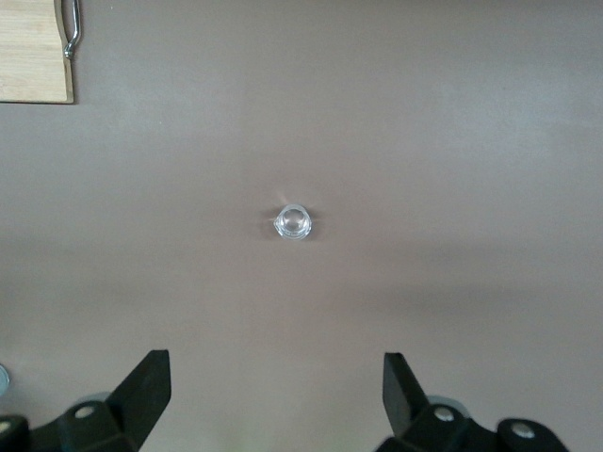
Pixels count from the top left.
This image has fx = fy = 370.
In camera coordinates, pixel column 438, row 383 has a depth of 627 mm.
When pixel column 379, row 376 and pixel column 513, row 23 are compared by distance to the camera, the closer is pixel column 513, row 23.
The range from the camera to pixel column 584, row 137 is 552 mm.
